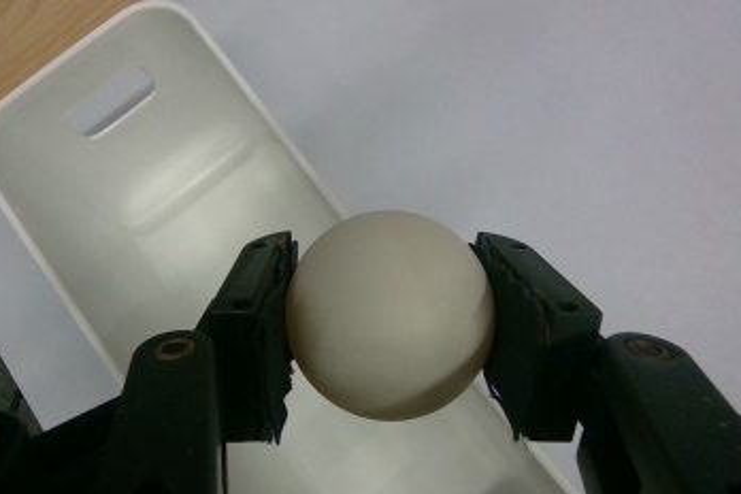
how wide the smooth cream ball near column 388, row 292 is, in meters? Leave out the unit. 0.040
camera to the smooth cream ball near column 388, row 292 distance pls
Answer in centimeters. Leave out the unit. 8.6
